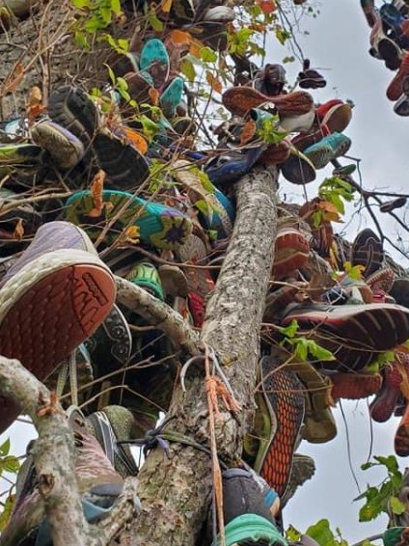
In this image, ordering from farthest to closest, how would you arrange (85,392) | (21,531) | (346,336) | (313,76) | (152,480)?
(313,76), (346,336), (85,392), (152,480), (21,531)

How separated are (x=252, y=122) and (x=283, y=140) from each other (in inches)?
5.3

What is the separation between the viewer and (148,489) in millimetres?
1301

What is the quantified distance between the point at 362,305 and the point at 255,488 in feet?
3.69

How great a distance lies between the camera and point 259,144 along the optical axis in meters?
2.78

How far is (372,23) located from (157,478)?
3.29 metres

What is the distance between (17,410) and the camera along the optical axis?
3.86 ft

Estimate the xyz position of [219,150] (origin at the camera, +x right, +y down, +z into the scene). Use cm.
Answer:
(5, -41, 270)

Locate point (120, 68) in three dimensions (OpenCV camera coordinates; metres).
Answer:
(-0.32, -0.78, 3.04)

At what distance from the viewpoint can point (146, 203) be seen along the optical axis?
84.2 inches

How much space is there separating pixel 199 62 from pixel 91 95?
2.90ft

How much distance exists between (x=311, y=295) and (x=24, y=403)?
1.80 meters

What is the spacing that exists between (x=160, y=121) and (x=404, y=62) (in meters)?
1.60

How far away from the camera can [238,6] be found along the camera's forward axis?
392 cm

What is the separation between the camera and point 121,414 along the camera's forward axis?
178 cm

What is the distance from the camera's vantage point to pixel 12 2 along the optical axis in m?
3.21

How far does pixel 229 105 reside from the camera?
9.96 feet

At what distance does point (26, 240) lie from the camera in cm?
213

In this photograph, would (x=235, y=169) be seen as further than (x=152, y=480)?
Yes

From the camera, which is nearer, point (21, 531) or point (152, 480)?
point (21, 531)

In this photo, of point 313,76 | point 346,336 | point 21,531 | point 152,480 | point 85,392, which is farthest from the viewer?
point 313,76

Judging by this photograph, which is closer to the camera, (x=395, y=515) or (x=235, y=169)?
(x=395, y=515)

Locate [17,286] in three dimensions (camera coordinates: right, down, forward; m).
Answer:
(-0.27, 0.02, 1.16)
